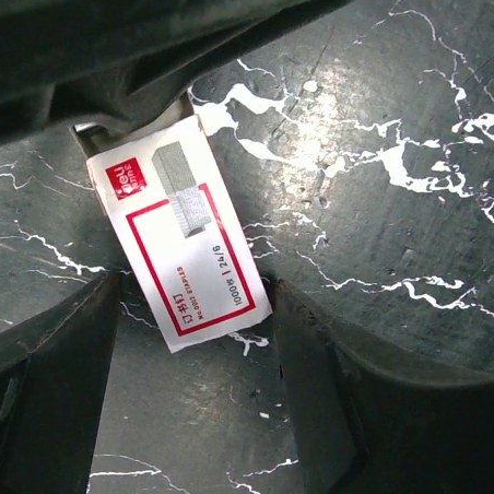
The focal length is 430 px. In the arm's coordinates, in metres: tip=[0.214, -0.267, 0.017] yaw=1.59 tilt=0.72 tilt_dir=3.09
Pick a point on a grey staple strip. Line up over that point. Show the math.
Grey staple strip: at (188, 203)
Going straight down, the gripper lands at: (193, 288)
Offset right in the picture ≈ -0.001 m
Offset up in the picture ≈ 0.031 m
Picture right, in the arm's axes = (cos(yaw), sin(yaw)) = (cos(1.59), sin(1.59)) = (-0.019, 1.000)
Picture up, in the arm's axes = (-sin(yaw), cos(yaw)) = (-1.000, -0.019)
Move = offset right * picture right + offset up * picture up = -0.001 * (-0.019, 1.000) + 0.031 * (-1.000, -0.019) = (-0.031, -0.002) m
New position = tip + move = (0.214, -0.267) + (-0.031, -0.002) = (0.183, -0.269) m
Length of the move = sqrt((-0.031)^2 + (-0.002)^2) = 0.031 m
Already lined up (within 0.02 m)? 0.031 >= 0.02, so no
